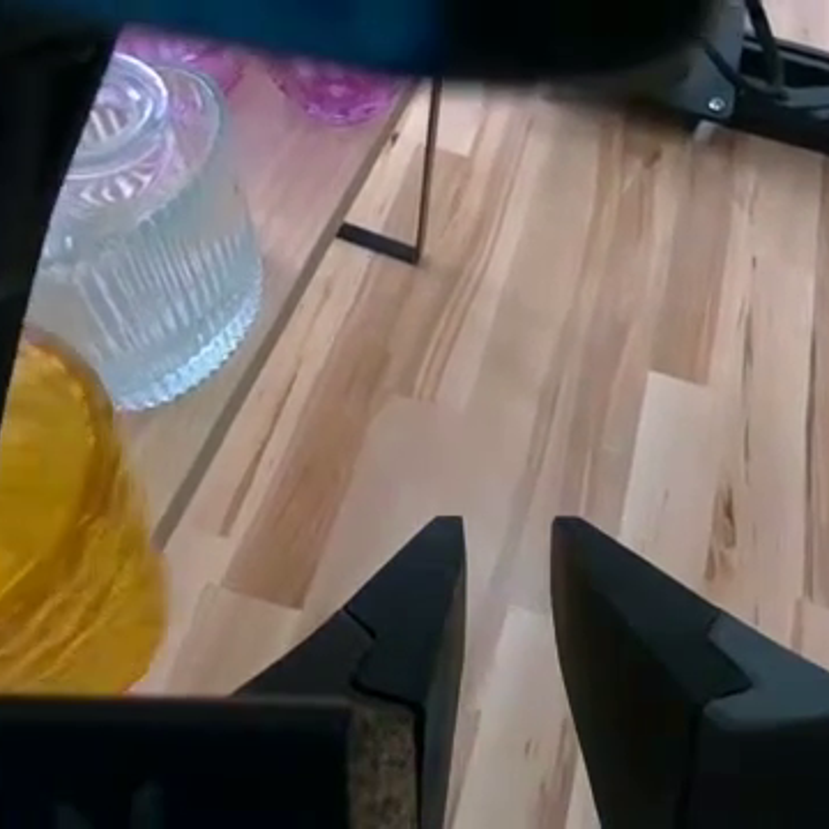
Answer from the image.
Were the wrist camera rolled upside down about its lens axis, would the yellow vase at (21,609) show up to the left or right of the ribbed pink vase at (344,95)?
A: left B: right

B: right

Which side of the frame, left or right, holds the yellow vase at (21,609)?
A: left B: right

A: left

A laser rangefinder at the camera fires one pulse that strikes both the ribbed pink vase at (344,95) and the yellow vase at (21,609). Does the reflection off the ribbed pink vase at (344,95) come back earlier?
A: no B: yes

A: no

